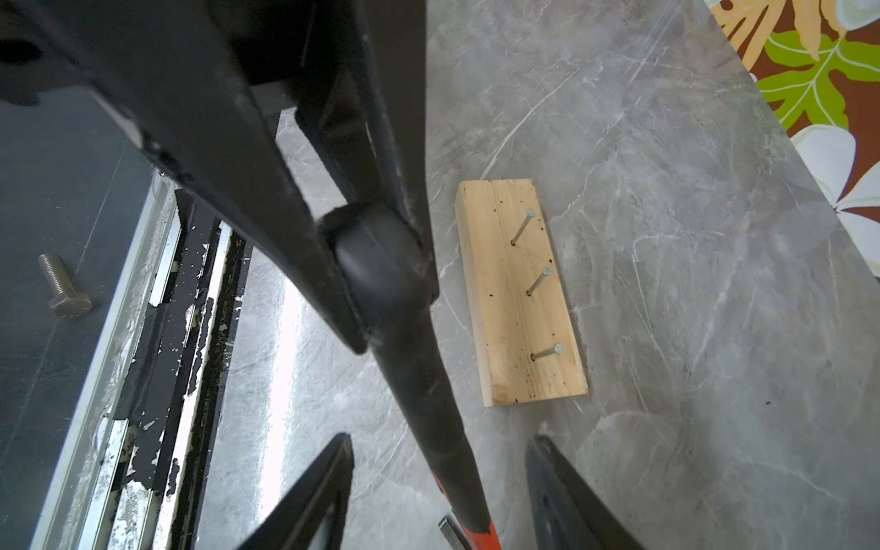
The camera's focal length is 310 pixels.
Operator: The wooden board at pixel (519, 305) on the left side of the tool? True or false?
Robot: false
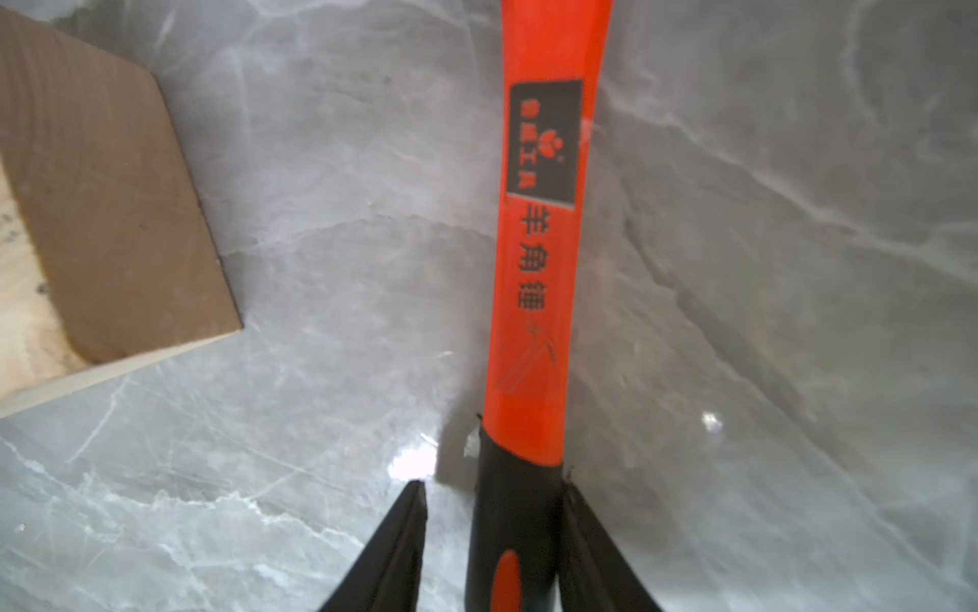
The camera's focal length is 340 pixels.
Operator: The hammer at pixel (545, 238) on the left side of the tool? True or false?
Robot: false
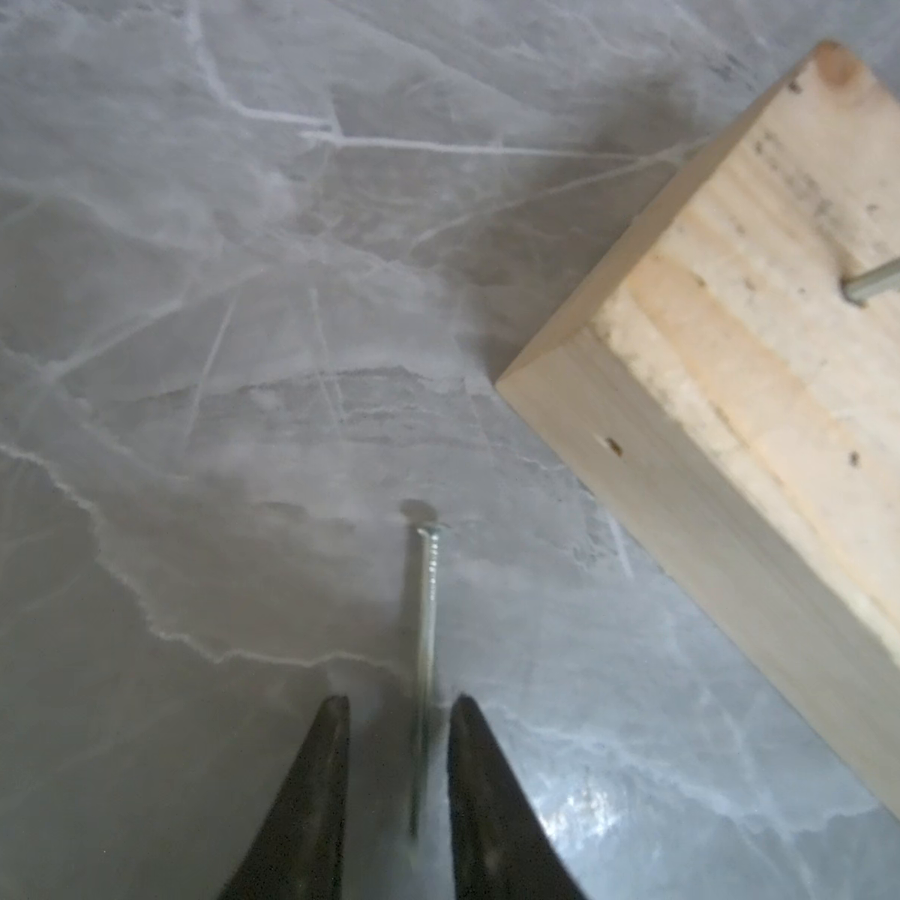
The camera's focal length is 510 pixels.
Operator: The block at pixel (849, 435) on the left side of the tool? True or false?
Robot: false
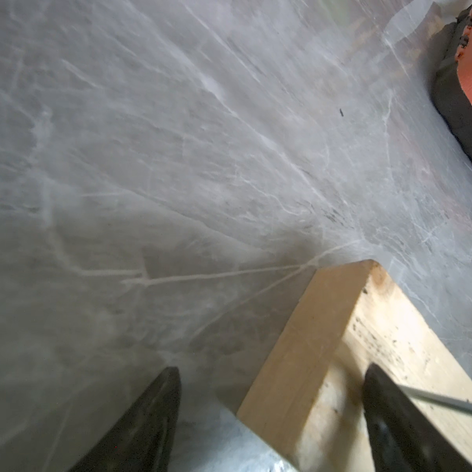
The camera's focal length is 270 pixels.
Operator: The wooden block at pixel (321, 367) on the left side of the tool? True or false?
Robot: false
